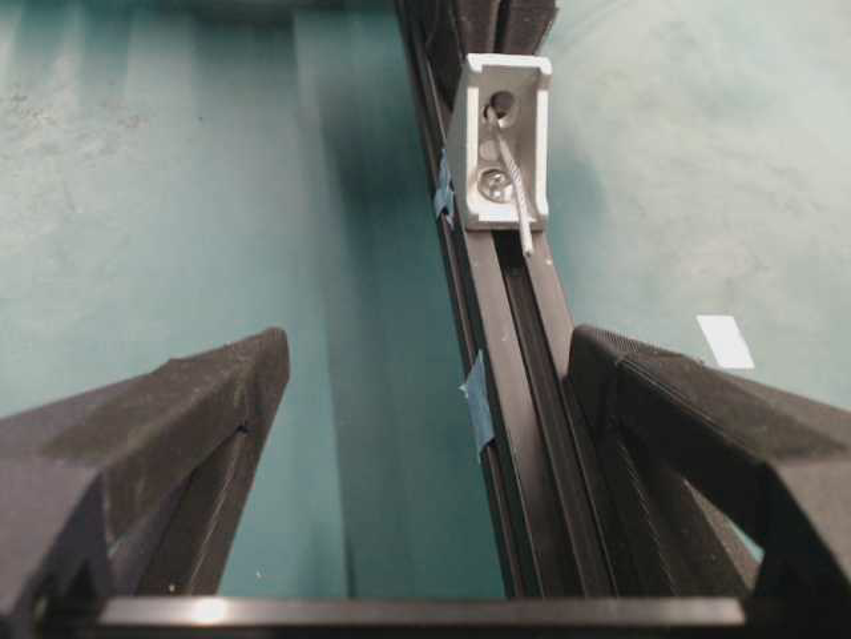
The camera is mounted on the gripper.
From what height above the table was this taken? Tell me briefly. The camera is 16.6 cm above the table.
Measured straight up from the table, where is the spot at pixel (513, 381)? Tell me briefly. The spot at pixel (513, 381) is 3.7 cm above the table.
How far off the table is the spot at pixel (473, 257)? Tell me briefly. Measured up from the table, the spot at pixel (473, 257) is at 3.6 cm.
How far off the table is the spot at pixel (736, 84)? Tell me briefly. The spot at pixel (736, 84) is 0.0 cm above the table.
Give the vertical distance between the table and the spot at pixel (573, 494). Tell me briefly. The spot at pixel (573, 494) is 3.6 cm above the table.
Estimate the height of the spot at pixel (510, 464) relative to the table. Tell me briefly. Relative to the table, the height of the spot at pixel (510, 464) is 3.4 cm.
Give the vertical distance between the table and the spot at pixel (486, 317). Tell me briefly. The spot at pixel (486, 317) is 3.7 cm above the table.
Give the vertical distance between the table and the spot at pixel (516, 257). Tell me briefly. The spot at pixel (516, 257) is 3.4 cm above the table.
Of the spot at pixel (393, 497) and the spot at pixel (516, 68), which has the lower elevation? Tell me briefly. The one that's lower is the spot at pixel (393, 497).
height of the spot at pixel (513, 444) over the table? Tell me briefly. Measured up from the table, the spot at pixel (513, 444) is at 3.6 cm.
